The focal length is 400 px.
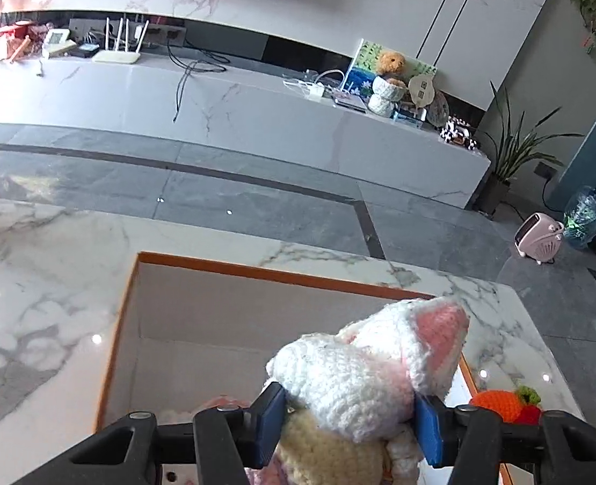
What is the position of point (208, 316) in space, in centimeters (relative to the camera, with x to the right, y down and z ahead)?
(-8.9, 7.0, 38.0)

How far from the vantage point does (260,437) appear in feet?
0.32

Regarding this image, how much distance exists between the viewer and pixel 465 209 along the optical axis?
1.99 metres

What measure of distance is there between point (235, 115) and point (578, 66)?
188.0 cm

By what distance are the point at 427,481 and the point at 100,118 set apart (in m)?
1.74

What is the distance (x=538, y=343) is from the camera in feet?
1.90

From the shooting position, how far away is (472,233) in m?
1.79

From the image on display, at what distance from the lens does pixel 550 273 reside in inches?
69.61

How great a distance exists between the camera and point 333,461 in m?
0.11

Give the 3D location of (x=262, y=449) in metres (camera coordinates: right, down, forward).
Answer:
(-0.011, 0.055, 0.097)

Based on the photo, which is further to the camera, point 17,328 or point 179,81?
point 179,81

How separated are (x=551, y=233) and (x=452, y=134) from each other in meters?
0.69

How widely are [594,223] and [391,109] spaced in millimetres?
1591

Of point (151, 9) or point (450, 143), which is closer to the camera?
point (151, 9)

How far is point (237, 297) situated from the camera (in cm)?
36.7

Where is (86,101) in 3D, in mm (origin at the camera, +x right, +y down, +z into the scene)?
(-909, -620, 1468)

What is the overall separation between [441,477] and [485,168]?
1832mm

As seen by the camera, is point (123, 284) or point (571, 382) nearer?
point (123, 284)

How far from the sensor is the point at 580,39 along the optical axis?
1.61m

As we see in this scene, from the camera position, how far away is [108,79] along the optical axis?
4.700 ft

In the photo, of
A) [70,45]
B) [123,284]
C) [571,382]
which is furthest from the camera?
[70,45]

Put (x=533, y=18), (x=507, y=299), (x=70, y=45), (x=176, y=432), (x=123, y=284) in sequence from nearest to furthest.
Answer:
(x=176, y=432) < (x=123, y=284) < (x=507, y=299) < (x=70, y=45) < (x=533, y=18)

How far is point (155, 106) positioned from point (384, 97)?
0.99 metres
